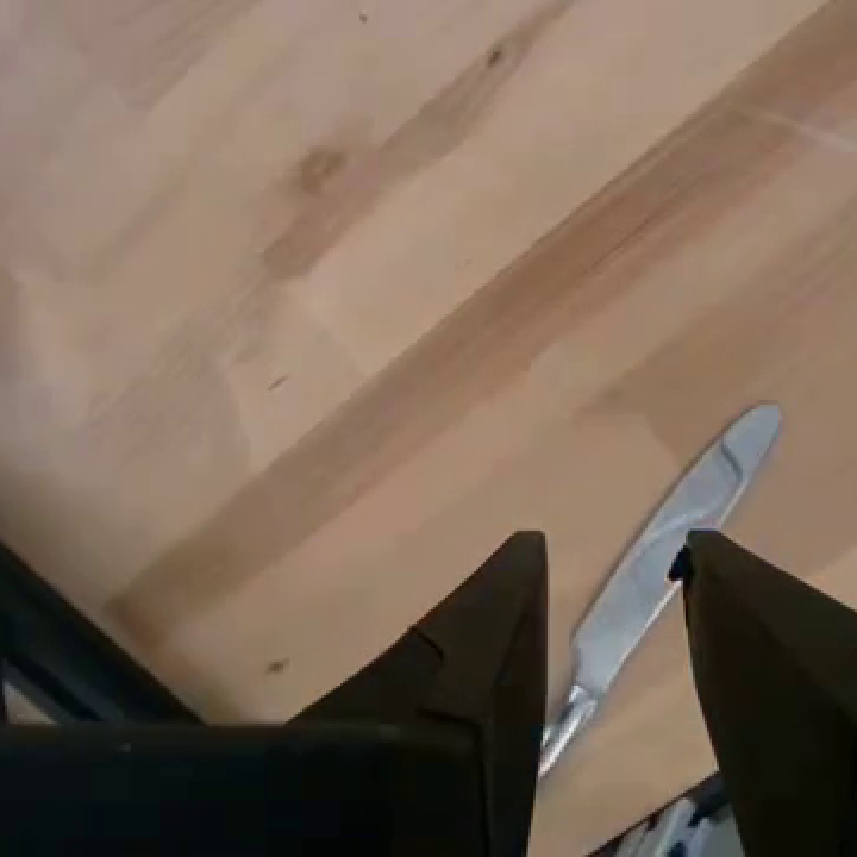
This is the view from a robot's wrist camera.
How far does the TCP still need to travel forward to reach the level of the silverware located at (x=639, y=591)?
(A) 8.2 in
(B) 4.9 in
B

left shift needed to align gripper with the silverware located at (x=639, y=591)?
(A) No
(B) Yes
A

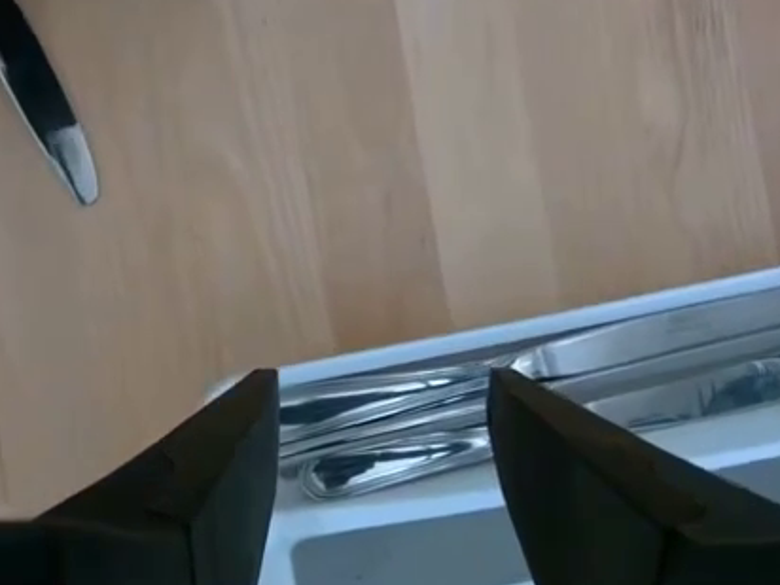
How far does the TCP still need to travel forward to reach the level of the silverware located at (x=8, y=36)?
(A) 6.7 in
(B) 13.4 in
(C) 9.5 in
A

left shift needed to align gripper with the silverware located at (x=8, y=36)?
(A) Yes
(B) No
A

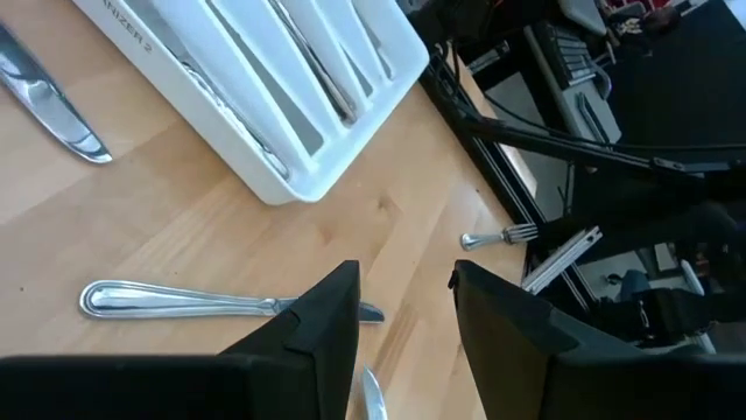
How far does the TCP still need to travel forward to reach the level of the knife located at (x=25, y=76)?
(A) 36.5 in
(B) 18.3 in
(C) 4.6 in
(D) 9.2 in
C

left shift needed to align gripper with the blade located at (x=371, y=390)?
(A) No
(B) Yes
B

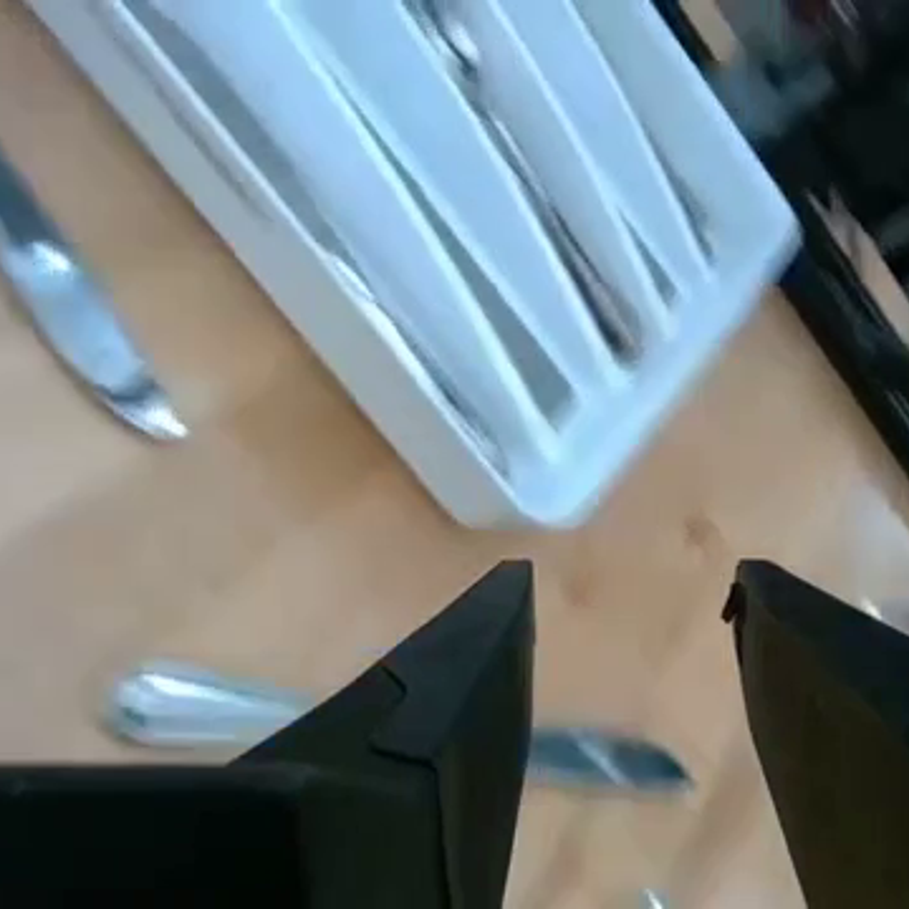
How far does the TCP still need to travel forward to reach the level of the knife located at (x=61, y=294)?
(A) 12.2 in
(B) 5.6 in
B

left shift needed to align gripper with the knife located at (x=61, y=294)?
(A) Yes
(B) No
A

